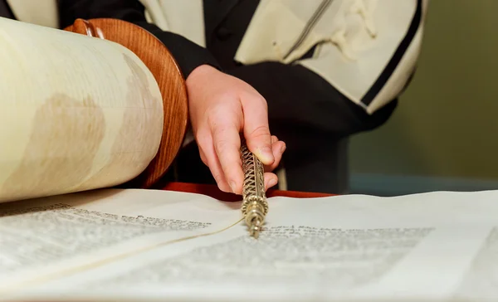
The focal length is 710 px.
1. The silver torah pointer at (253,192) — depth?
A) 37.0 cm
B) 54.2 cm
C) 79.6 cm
C)
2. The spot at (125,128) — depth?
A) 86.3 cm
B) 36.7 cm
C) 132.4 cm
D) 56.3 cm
A)
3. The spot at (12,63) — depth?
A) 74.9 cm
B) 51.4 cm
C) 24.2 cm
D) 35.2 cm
A)
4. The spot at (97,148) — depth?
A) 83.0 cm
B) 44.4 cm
A)
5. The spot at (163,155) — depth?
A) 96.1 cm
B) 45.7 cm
A)
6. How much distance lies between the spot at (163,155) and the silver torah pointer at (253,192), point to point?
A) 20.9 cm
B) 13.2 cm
A)
